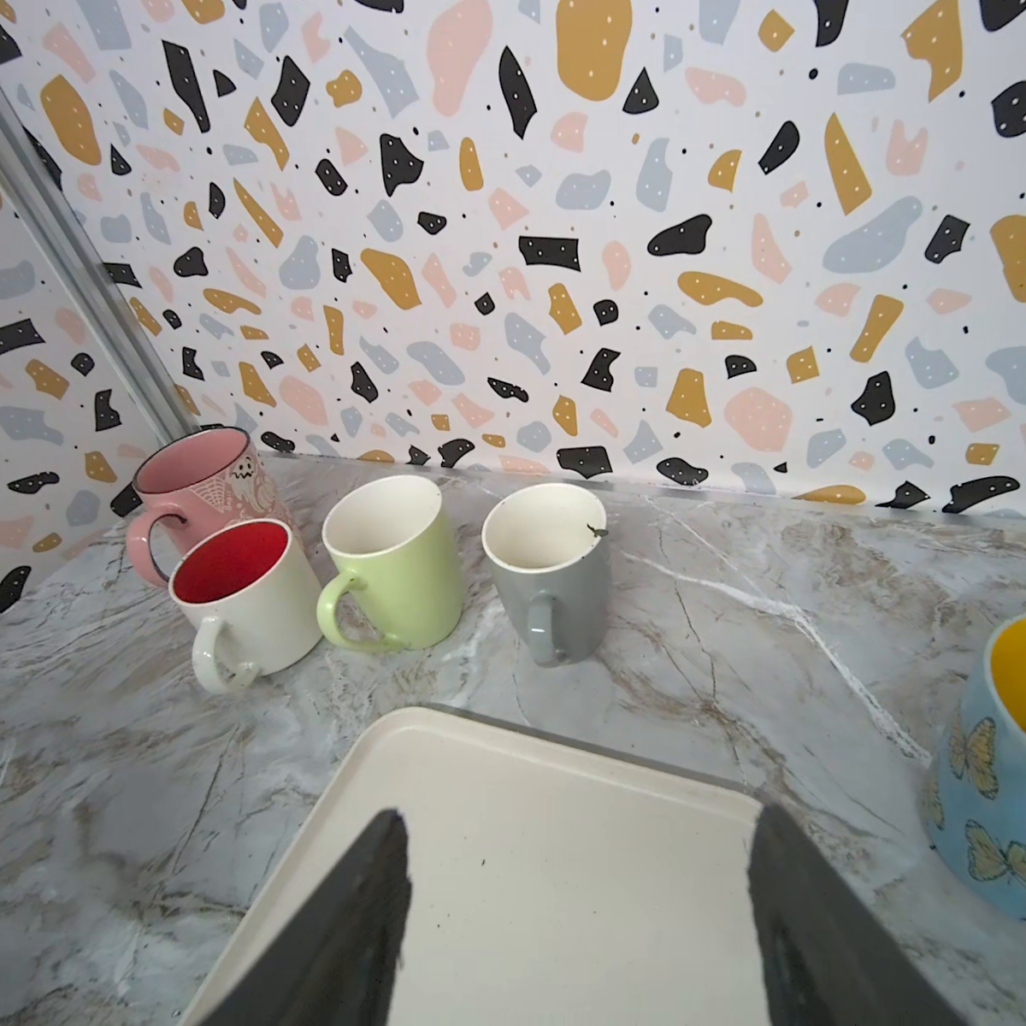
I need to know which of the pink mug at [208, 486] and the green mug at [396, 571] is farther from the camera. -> The pink mug
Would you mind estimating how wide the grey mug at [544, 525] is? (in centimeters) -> 6.9 cm
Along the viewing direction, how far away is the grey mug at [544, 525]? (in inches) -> 15.8 in
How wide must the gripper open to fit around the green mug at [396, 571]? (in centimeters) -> 8.2 cm
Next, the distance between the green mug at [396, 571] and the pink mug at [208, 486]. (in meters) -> 0.179 m
